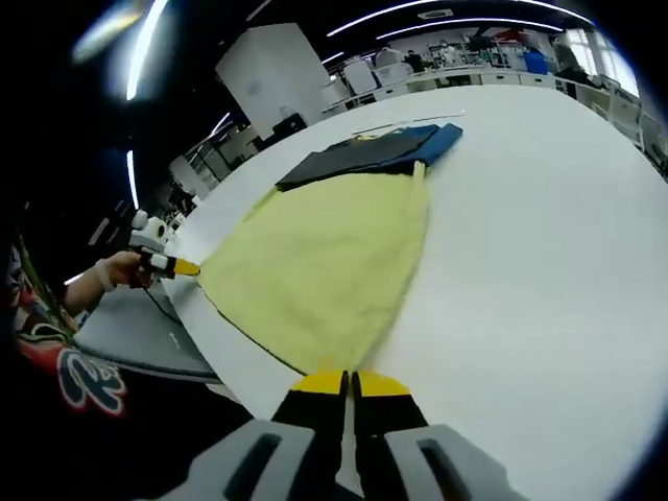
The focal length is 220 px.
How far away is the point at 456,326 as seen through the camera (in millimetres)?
110

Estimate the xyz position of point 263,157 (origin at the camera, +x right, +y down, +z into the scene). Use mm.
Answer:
(-478, -634, 1098)

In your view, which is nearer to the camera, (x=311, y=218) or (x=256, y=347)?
(x=256, y=347)

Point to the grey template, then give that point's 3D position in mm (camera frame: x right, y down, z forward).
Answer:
(350, 159), at (6, -178, 334)

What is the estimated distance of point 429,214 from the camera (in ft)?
0.591

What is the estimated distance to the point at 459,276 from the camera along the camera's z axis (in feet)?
0.426

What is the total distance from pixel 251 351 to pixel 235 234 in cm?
27.2

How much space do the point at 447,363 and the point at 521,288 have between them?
0.065 metres

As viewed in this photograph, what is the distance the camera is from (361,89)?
1.820m

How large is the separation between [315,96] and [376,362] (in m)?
3.248

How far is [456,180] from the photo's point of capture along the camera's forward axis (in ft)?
0.643

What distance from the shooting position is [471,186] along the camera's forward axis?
0.593ft

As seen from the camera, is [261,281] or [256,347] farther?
[261,281]

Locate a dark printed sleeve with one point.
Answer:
(63, 365)

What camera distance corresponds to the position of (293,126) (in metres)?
2.269

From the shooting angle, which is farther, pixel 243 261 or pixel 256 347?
pixel 243 261

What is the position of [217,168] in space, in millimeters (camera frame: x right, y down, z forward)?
(-3469, -2650, 4780)

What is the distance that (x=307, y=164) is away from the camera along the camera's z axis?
1.407 feet

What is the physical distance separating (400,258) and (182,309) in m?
0.358
